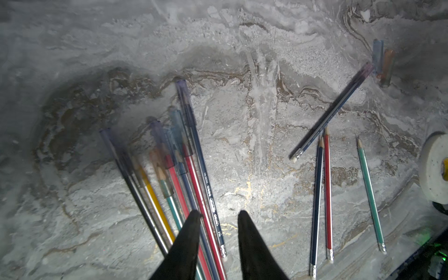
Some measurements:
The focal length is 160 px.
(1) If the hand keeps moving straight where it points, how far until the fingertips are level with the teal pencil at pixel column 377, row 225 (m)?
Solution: Around 0.095 m
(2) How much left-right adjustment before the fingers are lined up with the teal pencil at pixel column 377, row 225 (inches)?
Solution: 9.7 in right
